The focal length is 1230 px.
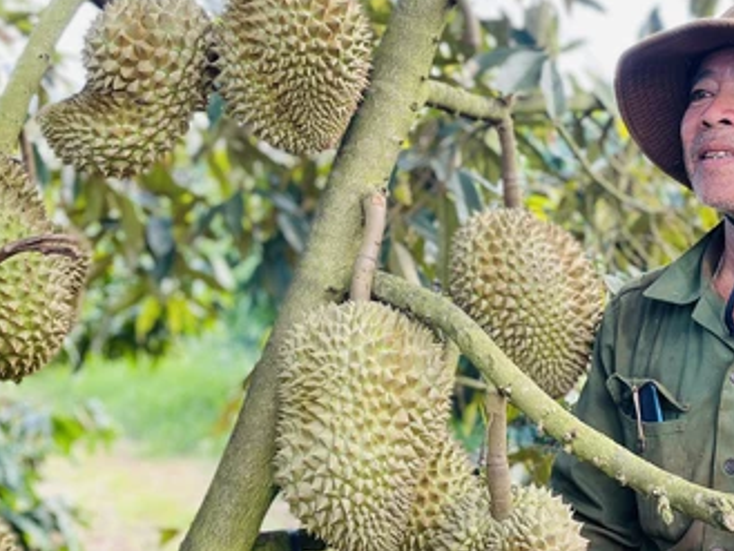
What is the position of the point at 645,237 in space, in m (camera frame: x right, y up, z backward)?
(0.63, 0.09, -2.75)

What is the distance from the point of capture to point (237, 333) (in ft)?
42.3

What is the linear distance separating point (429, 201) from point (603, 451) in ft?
5.30

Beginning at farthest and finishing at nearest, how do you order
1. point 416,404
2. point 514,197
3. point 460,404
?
point 460,404, point 514,197, point 416,404

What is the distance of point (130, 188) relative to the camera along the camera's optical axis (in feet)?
11.5

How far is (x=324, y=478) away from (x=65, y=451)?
3.42 metres

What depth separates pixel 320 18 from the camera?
1460 mm

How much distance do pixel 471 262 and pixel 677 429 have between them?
0.39 meters

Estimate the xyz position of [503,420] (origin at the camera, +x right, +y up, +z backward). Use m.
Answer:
(0.15, -0.16, -1.32)

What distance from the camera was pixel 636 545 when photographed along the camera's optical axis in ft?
5.80

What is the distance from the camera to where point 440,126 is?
2875 millimetres

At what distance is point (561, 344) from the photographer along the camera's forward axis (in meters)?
1.58

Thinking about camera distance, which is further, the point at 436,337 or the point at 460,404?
the point at 460,404

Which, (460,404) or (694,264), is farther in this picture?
(460,404)

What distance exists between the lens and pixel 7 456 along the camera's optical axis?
4.30 meters

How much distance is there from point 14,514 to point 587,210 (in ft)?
7.47

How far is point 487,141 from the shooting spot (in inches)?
97.6

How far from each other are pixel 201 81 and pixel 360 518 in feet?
1.89

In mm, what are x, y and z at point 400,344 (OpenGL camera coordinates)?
(38, -77, -1372)

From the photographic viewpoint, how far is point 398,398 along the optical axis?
4.47 ft

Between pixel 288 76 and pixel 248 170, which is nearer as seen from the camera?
pixel 288 76

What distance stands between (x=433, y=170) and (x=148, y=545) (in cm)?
530

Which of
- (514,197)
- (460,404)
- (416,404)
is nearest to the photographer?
(416,404)
